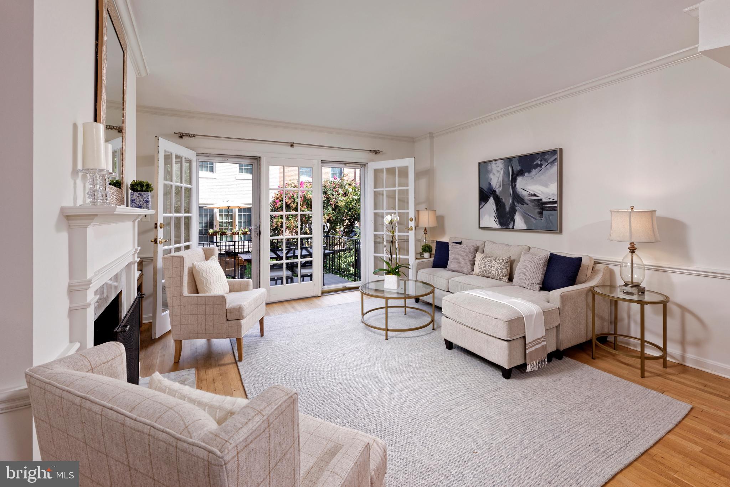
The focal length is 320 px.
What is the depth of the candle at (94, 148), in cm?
139.9
